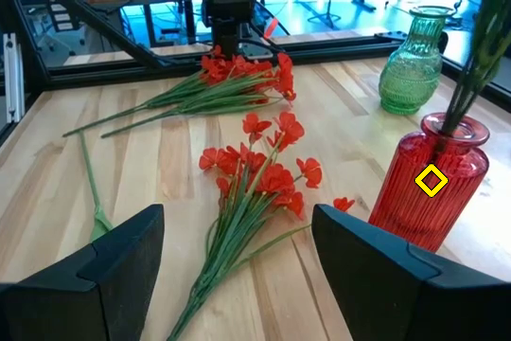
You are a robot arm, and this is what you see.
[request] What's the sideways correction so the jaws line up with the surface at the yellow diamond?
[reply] right: 12.4 cm
